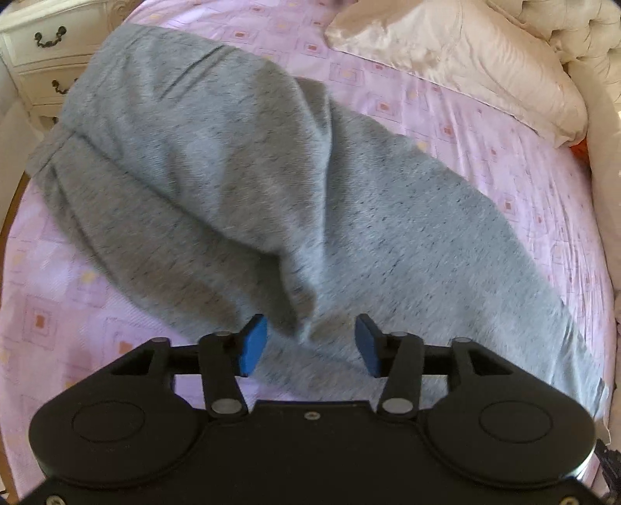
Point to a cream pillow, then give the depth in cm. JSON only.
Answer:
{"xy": [466, 58], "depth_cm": 30.6}

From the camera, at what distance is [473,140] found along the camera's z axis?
0.941ft

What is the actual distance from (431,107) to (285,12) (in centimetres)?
22.4

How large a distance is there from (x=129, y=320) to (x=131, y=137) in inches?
4.30

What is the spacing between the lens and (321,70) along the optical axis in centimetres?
24.8

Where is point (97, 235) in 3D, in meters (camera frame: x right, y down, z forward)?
(-0.133, -0.010, 0.138)

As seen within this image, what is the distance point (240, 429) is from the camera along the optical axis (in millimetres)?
51

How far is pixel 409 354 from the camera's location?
8.0 cm

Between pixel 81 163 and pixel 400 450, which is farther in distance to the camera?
pixel 81 163

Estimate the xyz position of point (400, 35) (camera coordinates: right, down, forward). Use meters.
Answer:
(0.113, -0.283, 0.282)

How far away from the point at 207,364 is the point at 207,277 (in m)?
0.077

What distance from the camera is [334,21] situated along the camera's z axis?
28.5 centimetres

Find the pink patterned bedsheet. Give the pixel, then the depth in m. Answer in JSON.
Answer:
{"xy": [485, 128], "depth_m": 0.307}

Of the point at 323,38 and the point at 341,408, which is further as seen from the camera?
the point at 323,38

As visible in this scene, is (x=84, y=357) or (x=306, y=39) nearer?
(x=84, y=357)

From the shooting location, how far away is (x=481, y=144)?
290 mm

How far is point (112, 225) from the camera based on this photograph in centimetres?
14.2

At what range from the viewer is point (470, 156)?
0.273 meters

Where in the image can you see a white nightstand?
[43,58]

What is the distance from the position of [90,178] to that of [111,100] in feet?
0.182
